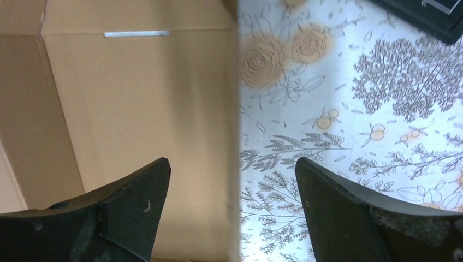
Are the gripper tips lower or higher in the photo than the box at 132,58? In the photo, the gripper tips appear lower than the box at 132,58.
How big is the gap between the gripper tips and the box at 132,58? Estimated at 13.8 cm.
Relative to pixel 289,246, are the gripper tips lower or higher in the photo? In the photo, the gripper tips appear higher than pixel 289,246.
